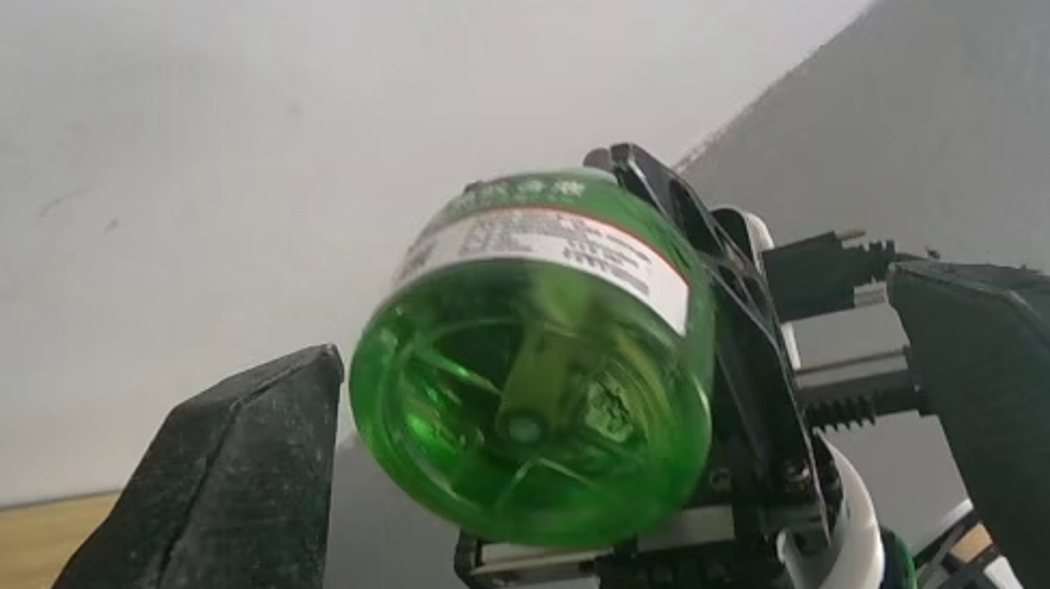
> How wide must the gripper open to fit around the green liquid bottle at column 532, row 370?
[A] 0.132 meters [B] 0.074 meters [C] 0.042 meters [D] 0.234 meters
C
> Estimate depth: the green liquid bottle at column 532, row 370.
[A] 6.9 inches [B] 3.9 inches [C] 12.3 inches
B
